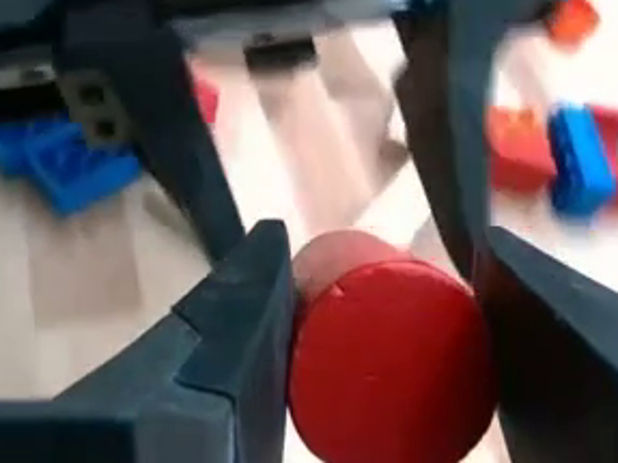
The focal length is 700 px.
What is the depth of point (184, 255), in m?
0.34
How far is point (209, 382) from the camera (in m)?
0.06
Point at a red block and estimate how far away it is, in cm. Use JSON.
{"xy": [392, 380], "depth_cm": 9.0}
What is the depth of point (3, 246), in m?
0.32
